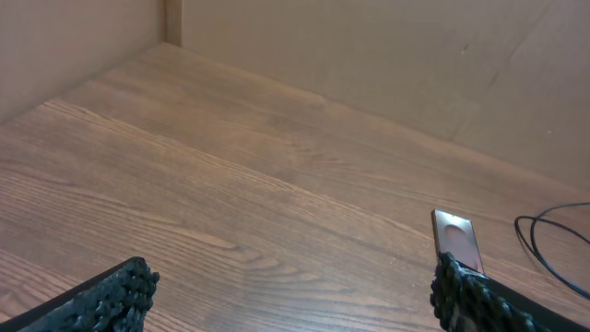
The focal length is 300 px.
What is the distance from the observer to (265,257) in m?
0.443

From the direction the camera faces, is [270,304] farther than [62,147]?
No

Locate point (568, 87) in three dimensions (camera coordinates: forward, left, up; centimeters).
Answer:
(68.6, -63.1, 18.4)

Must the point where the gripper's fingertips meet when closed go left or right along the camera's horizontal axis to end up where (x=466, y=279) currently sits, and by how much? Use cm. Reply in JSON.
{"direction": "right", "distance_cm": 4.7}

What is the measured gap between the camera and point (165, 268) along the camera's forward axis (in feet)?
1.302

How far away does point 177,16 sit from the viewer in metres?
0.820

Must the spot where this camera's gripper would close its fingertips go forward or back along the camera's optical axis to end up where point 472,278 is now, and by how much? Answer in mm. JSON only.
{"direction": "back", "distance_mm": 18}

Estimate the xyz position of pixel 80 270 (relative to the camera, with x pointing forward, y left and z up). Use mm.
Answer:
(371, 269, -130)

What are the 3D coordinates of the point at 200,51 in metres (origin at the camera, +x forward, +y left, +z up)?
(0.862, 0.275, 0.334)

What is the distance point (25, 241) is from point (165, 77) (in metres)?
0.476

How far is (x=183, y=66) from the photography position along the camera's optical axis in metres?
0.790

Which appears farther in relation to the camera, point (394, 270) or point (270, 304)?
point (394, 270)

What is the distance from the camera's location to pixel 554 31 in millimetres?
633

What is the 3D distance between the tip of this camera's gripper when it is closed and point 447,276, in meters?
0.047

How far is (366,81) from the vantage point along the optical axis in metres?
0.796

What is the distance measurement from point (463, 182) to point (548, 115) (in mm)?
284

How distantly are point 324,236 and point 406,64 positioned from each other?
502 millimetres

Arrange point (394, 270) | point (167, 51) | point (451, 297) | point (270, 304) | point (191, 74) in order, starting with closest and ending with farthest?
point (451, 297), point (270, 304), point (394, 270), point (191, 74), point (167, 51)

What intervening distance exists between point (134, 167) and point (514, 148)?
915 mm

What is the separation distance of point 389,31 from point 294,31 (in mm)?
235

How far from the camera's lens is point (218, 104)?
2.308 ft

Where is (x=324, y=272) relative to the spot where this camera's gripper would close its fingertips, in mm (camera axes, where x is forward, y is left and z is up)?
(351, -43, -124)

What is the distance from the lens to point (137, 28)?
762 mm

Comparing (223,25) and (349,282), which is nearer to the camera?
(349,282)

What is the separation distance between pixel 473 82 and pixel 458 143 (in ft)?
0.573

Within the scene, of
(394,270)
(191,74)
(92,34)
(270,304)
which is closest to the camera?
(270,304)

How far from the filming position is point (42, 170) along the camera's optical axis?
18.22 inches
